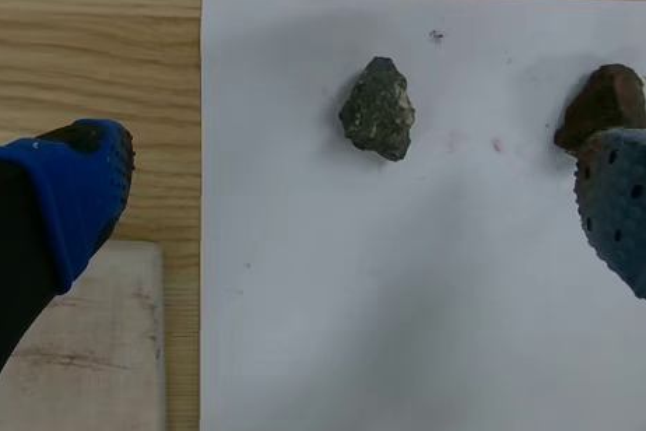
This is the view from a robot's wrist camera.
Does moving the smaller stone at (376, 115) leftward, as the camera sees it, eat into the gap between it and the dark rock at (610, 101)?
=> no
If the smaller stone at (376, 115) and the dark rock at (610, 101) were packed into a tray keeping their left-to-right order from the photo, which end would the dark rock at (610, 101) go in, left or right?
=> right
